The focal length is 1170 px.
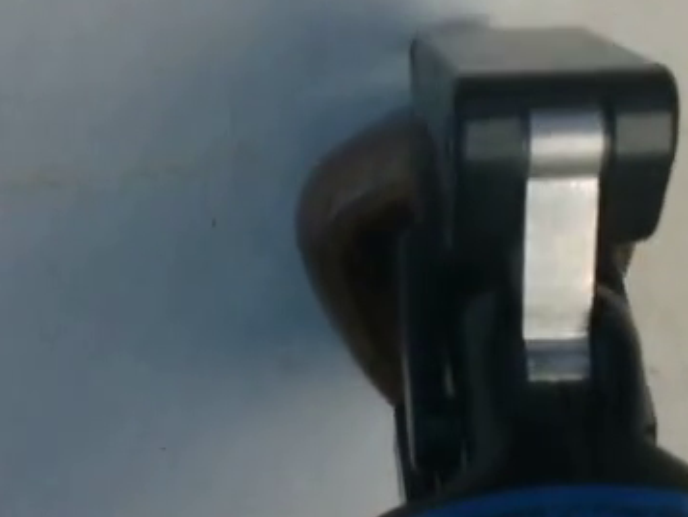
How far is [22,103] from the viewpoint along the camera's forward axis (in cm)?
25.0

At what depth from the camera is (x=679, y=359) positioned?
0.320m

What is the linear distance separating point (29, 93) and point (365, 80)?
0.072 meters

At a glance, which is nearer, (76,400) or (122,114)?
(122,114)

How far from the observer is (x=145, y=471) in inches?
12.71

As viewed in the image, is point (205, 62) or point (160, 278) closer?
point (205, 62)

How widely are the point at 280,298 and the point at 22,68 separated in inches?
3.32

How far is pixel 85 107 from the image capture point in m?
0.253

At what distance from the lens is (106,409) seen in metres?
0.307

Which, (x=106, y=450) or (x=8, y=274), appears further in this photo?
(x=106, y=450)

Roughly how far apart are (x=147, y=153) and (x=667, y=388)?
6.29 inches

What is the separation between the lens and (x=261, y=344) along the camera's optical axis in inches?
11.79

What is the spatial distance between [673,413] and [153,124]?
0.171 m

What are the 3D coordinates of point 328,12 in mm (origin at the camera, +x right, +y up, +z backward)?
(-3, 51, -246)

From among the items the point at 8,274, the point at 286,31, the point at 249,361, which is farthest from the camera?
the point at 249,361

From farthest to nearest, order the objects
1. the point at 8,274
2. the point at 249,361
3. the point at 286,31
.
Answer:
the point at 249,361, the point at 8,274, the point at 286,31

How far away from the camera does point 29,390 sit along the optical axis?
11.80 inches

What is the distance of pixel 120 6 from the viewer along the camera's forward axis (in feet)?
0.787

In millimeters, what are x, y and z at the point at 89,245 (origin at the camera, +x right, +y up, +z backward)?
(-60, 3, -275)

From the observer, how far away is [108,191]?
26.6 cm

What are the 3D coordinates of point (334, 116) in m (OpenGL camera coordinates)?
(-0.002, 0.031, -0.261)
